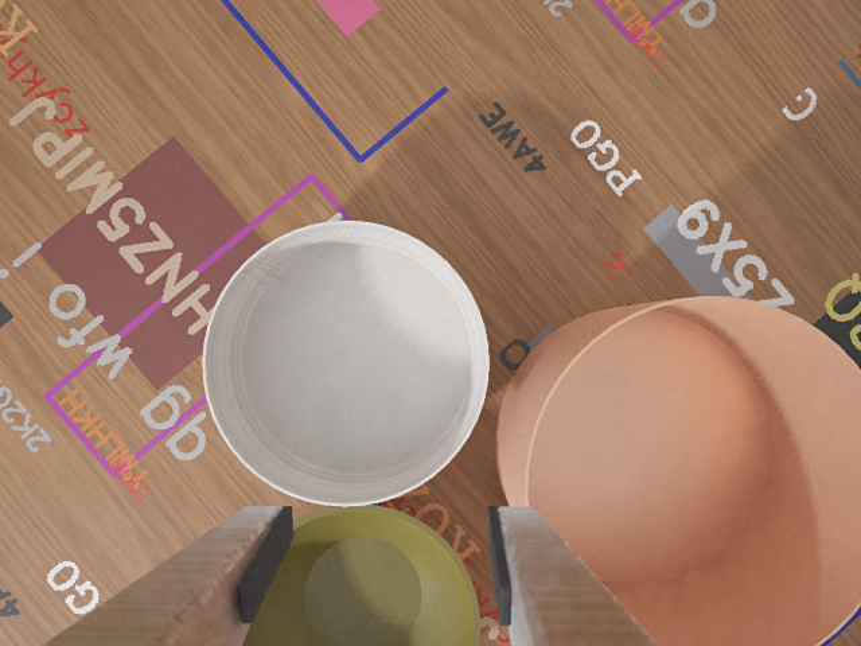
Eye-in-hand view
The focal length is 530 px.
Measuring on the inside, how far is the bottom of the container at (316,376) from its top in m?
0.041 meters
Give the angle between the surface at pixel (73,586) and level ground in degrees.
0°
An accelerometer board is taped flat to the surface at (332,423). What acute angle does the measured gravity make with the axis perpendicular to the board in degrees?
0°
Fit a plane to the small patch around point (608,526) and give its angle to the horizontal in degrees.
0°
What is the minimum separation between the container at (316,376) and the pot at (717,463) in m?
0.016 meters
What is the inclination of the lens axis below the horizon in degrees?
88°
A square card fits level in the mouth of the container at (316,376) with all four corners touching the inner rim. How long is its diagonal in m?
0.115 meters
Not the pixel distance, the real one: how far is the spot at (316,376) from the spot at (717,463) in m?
0.203 meters
